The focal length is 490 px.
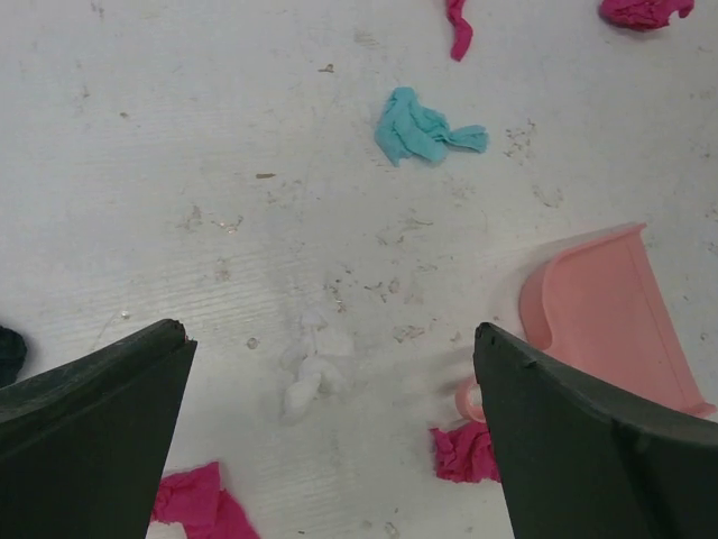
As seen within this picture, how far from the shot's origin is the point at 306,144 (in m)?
0.332

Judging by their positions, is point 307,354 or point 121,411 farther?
point 307,354

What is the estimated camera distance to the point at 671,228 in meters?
0.386

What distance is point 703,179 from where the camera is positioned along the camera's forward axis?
15.85 inches

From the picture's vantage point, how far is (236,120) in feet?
1.063

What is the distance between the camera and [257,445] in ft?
0.954

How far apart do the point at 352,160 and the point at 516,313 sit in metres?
0.157

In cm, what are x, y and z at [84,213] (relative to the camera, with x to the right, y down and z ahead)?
(-16.9, -3.4, 29.2)

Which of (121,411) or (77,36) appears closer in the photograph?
(121,411)

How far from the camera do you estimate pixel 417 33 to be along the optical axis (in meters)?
0.368

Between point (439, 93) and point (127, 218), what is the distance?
235 millimetres

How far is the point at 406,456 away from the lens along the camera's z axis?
30.9 cm

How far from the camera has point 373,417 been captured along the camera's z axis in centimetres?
30.9

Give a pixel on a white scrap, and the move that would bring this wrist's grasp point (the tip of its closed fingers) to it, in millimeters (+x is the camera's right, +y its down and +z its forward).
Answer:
[314,365], offset (-18, 40, 147)

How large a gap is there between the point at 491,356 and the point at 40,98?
0.319 metres

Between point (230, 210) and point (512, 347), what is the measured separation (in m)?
0.237

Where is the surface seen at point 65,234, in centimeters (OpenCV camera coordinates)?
(-17.8, -2.1, 28.8)
